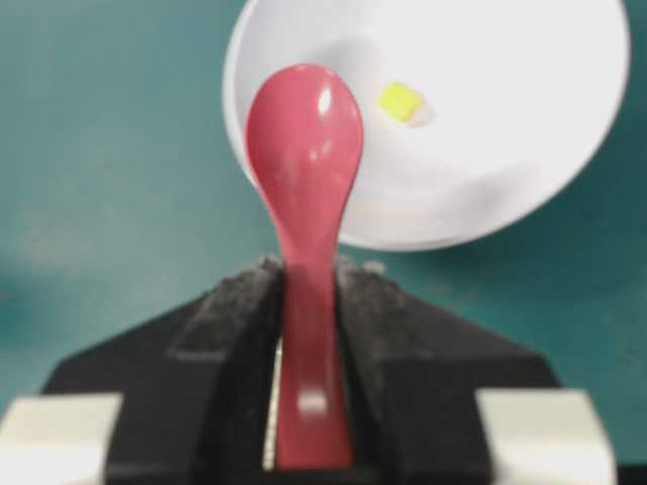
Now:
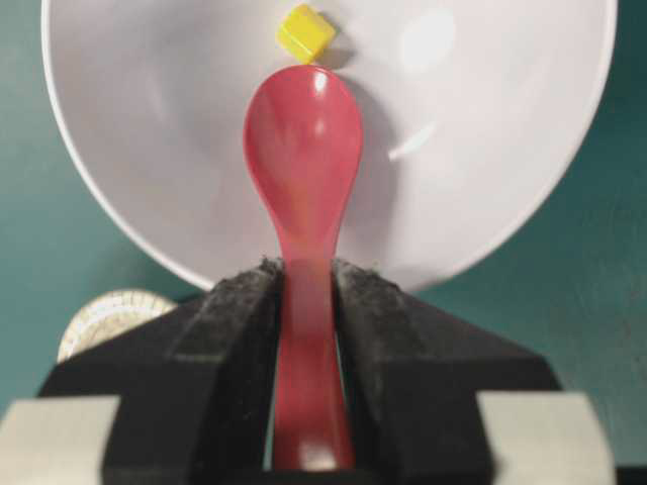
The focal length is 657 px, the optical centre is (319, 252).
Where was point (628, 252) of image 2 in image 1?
out of view
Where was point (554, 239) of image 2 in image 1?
[598, 241]
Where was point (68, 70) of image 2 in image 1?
[229, 96]
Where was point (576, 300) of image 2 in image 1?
[624, 289]
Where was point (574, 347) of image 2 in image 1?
[628, 329]
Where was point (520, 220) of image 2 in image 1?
[562, 171]
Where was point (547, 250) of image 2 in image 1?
[593, 249]
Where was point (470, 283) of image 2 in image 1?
[531, 281]
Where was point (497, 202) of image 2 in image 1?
[544, 170]
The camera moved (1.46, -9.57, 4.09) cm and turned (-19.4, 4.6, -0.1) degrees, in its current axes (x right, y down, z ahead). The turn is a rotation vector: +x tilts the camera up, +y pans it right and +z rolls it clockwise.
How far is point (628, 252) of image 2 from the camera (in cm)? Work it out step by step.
In image 1: out of view, so can't triangulate
Depth by eye ≈ 22.9 cm
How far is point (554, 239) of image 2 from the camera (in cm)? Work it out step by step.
In image 1: (598, 241)
Lens distortion: small
With the camera's turn undone = (598, 241) rotated by (19.4, -4.6, 0.1) degrees = (553, 13)
Shift in y = 13 - 239 = -226 px
Pixels from centre = 13 - 252 = -239 px
Depth = (focal length · move down - pixels from centre · move ahead) / shift = (657 · (-9.57) - (-239) · 4.09) / (-226) = (-6287.49 - (-977.51)) / (-226) = -5309.98 / (-226) = 23.5 cm
